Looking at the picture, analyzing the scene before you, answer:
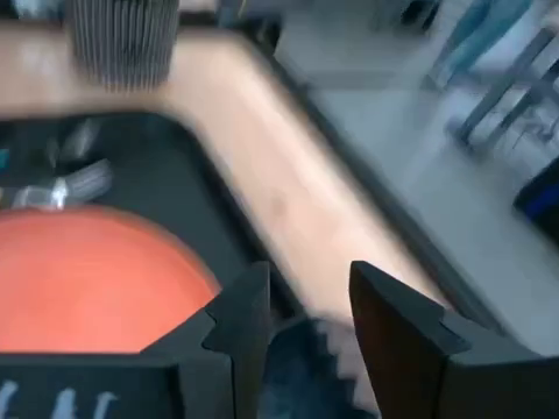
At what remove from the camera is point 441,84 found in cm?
292.2

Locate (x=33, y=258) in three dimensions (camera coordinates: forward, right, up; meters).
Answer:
(0.288, -0.193, -0.039)

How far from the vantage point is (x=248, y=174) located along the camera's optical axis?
44.4cm

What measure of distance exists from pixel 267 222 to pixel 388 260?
0.145 m

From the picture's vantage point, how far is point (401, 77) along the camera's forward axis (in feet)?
9.086

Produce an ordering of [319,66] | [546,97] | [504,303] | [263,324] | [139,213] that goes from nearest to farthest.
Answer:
[263,324], [139,213], [504,303], [546,97], [319,66]

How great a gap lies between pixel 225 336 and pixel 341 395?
0.206m

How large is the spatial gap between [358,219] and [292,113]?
19.9 centimetres

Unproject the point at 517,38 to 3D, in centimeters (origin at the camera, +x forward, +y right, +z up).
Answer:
(293.3, 185.2, 132.9)

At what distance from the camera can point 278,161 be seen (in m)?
0.476

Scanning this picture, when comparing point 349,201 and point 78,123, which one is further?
point 349,201

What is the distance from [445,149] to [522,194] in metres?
0.501

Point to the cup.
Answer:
(301, 359)

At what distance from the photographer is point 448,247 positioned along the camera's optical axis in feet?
5.761

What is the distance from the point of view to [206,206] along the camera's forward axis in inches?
15.51

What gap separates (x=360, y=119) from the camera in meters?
2.223

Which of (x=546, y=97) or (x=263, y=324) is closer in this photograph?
(x=263, y=324)

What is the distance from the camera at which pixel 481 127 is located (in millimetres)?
2568
